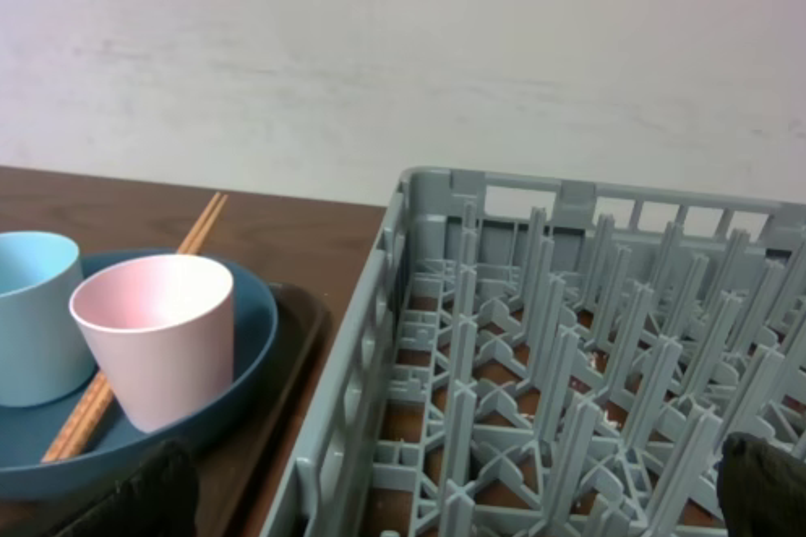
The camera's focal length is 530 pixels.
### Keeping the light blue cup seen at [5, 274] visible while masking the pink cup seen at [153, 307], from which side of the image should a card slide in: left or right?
right

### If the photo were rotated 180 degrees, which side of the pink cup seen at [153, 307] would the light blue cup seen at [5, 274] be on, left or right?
right

